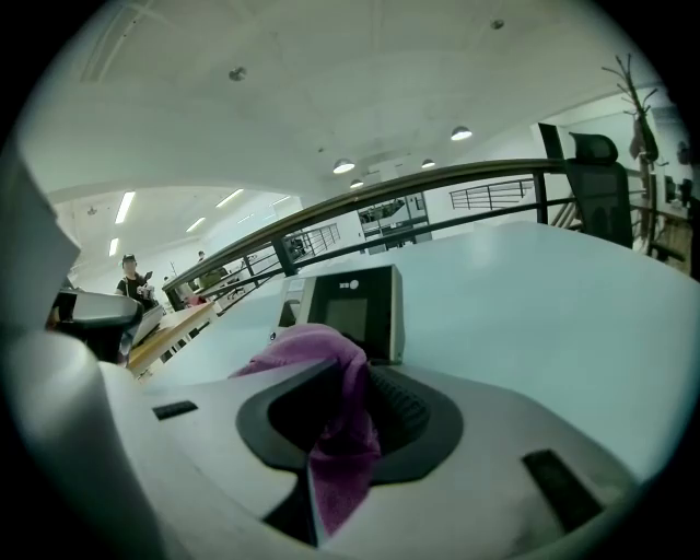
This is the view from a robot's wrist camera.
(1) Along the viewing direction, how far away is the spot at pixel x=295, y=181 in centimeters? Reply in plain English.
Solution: I'd estimate 406.1 centimeters.
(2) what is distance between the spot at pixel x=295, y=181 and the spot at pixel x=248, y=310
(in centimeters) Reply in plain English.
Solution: 466.9 centimeters or so.
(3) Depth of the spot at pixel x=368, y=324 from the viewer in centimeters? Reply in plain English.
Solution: 13.8 centimeters.
